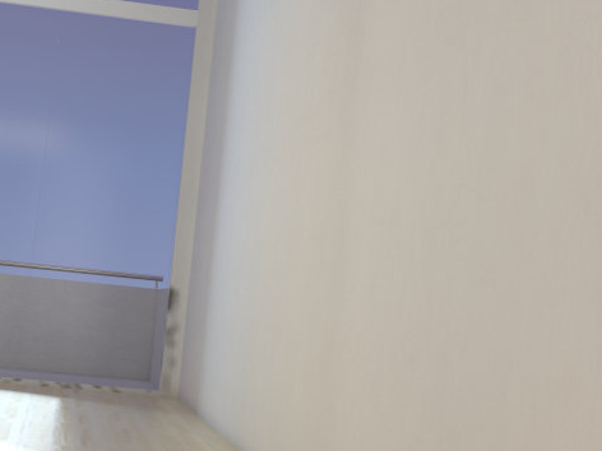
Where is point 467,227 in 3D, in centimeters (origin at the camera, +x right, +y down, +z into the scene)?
(39, 0, 267)

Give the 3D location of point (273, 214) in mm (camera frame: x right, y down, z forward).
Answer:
(-126, -50, 5158)

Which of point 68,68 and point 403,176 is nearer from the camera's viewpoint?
point 403,176

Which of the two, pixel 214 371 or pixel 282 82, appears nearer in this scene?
pixel 282 82

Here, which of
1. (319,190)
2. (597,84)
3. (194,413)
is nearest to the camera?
(597,84)

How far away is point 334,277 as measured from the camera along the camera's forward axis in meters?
3.89

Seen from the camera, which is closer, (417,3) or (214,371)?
(417,3)

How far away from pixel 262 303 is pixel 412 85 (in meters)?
2.19

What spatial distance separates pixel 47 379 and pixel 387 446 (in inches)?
210

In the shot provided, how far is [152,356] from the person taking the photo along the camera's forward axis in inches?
323

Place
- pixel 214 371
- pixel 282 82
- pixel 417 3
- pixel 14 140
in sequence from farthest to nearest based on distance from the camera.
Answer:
pixel 14 140 → pixel 214 371 → pixel 282 82 → pixel 417 3

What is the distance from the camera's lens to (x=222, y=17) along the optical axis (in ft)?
26.1

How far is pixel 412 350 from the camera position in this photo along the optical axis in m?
2.98

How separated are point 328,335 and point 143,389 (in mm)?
4527

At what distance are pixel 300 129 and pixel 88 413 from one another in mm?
2527

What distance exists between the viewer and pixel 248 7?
6714 millimetres

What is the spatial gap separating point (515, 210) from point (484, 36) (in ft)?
1.65

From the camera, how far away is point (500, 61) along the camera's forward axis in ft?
8.41

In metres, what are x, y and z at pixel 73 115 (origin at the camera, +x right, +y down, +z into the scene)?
(-1.67, -0.81, 8.19)

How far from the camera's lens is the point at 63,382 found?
316 inches

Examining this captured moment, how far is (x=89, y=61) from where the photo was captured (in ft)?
27.0

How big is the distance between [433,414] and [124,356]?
5635 mm

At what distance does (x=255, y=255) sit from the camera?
18.1 feet
